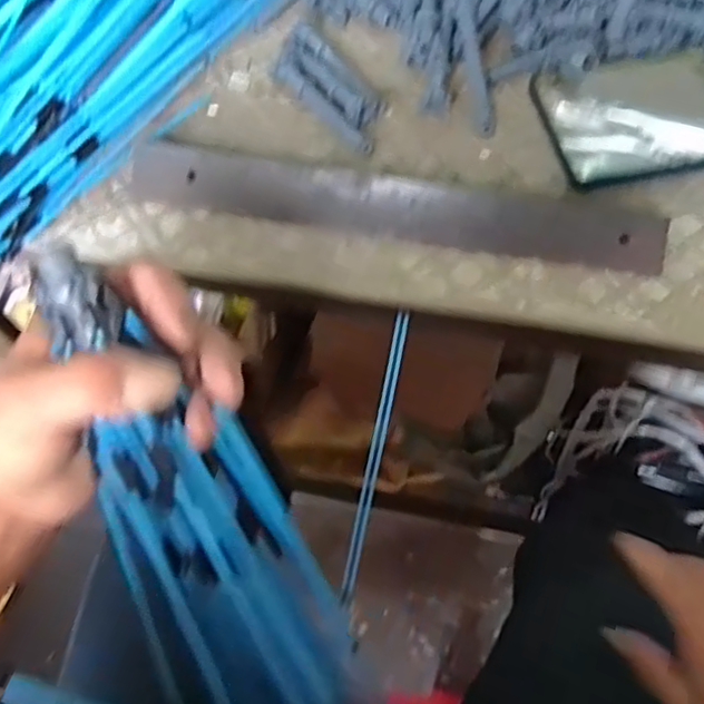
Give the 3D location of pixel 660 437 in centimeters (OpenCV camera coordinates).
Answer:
(48.0, 12.9, 107.0)

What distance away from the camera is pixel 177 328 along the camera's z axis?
0.871 ft

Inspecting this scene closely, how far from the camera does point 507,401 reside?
106.9 cm

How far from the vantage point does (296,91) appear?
0.45 meters

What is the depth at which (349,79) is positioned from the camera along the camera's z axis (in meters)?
0.44

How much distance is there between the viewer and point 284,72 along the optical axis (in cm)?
45.6

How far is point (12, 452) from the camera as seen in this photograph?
0.869ft

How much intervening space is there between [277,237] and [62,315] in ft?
0.58

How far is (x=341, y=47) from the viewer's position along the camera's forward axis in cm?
47.5

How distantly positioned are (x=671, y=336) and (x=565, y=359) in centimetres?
71.1

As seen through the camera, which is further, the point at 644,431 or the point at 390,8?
the point at 644,431

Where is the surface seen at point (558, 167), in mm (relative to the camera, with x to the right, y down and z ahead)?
(132, -118, 424)

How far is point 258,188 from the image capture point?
40.8cm

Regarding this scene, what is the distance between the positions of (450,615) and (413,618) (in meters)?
0.06

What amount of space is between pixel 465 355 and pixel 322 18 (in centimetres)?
69.4

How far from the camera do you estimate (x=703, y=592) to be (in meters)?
0.36

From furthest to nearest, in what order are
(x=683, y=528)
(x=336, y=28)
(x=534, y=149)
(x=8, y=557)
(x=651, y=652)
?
(x=683, y=528)
(x=336, y=28)
(x=534, y=149)
(x=651, y=652)
(x=8, y=557)

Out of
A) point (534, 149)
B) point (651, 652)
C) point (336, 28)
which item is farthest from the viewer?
point (336, 28)

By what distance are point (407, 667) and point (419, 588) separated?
10.5 cm

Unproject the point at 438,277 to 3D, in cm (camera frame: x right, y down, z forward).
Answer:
(5.0, -4.4, 39.4)

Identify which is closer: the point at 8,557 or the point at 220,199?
the point at 8,557

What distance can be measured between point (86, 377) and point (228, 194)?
0.638 ft

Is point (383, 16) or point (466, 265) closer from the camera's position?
point (466, 265)
